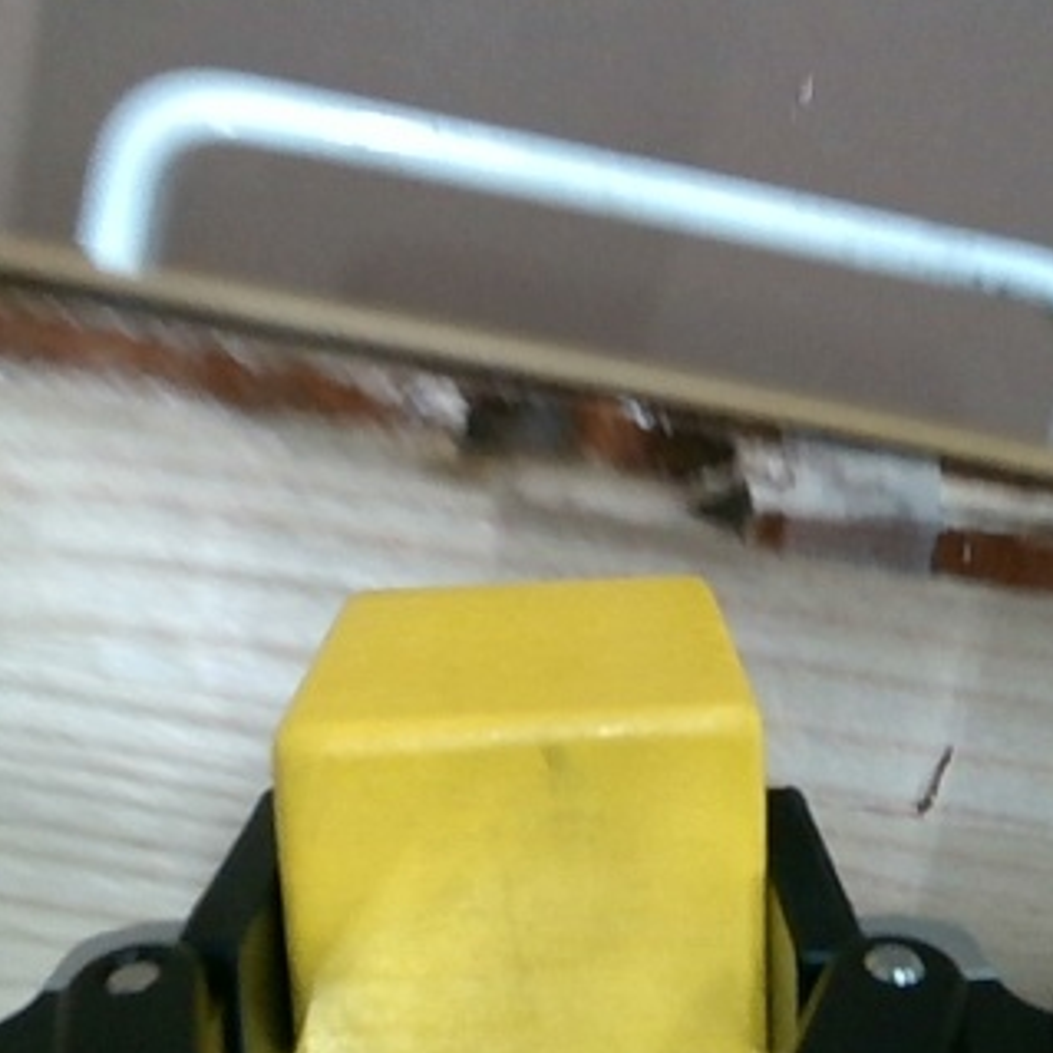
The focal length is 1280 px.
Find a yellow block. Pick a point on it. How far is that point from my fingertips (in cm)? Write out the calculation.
Where the fingertips would meet: at (534, 846), depth ≈ 16.4 cm
Yellow block: at (523, 853), depth ≈ 13.7 cm
Forward = object depth - fingertip depth = 13.7 - 16.4 = -2.7 cm
Right of the fingertips ≈ 0.0 cm
Down from the fingertips ≈ -0.9 cm
Distance = √(forward² + right² + down²) = √((-2.7)² + 0.0² + (-0.9)²) = 2.8 cm
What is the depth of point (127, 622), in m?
0.230
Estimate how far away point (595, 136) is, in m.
0.340
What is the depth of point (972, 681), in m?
0.243
